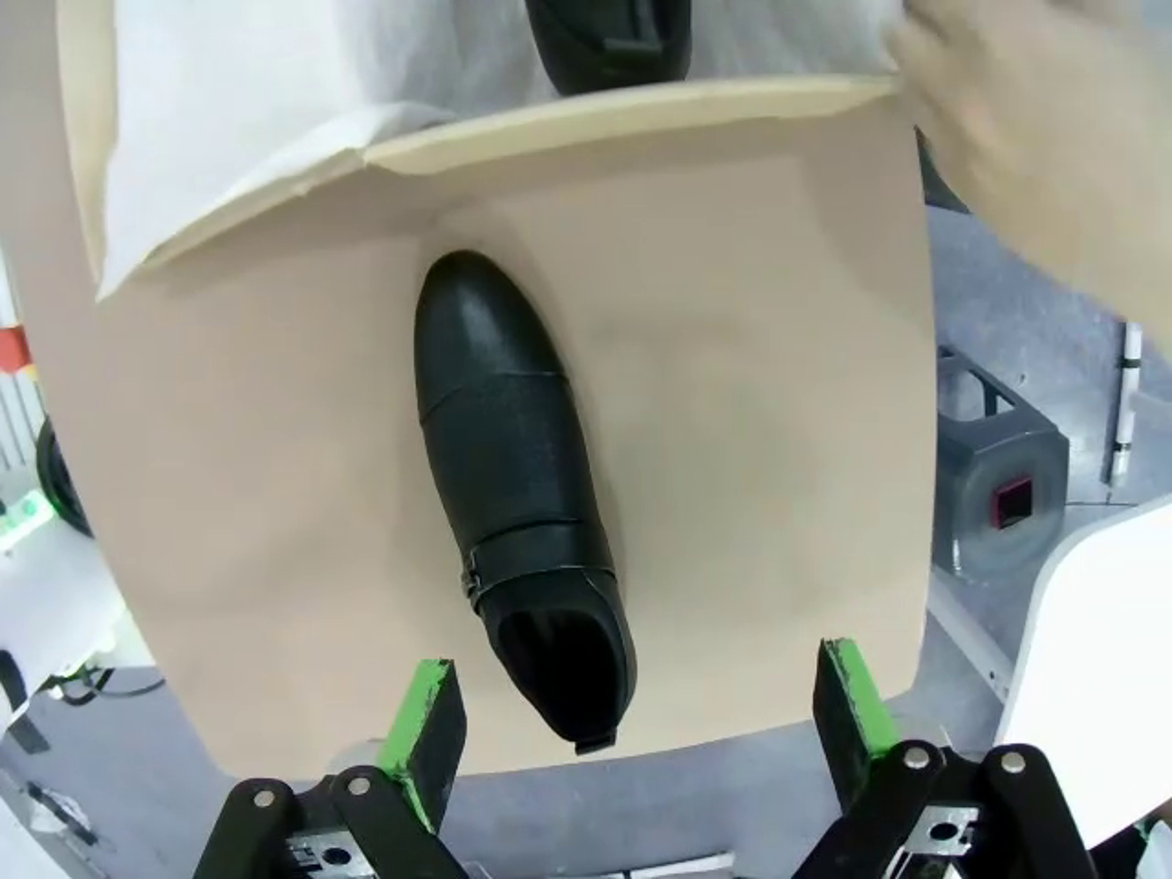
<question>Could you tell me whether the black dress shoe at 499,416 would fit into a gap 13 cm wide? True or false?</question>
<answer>True.</answer>
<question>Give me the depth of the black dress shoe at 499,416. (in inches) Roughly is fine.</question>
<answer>~13 in.</answer>
